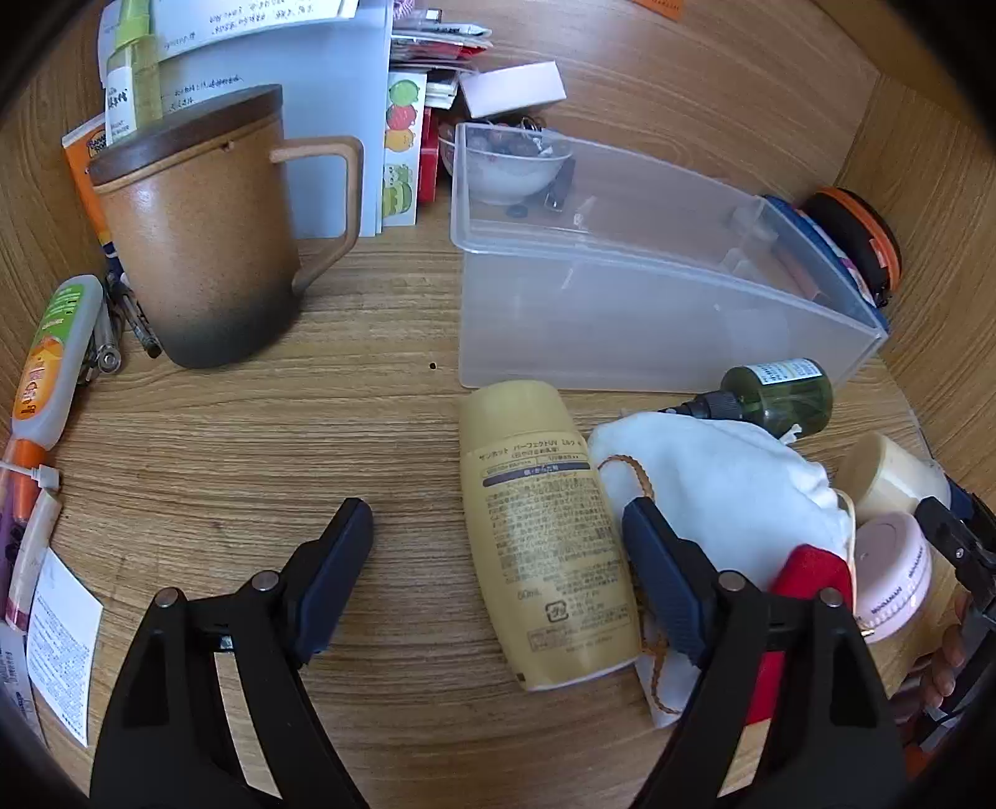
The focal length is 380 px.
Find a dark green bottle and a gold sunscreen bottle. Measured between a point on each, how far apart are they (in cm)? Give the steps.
Dark green bottle: pixel (776, 397), depth ≈ 13.8 cm
Gold sunscreen bottle: pixel (551, 565), depth ≈ 9.3 cm
Difference across the image ≈ 11.9 cm
Depth difference = 13.8 − 9.3 = 4.5 cm
Distance = √(difference across the image² + depth difference²) = √(11.9² + 4.5²) = 12.7 cm
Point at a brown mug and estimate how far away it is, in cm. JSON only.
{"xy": [233, 282], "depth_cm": 12.0}
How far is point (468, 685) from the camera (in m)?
0.095
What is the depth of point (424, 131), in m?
0.195
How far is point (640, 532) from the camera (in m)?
0.095
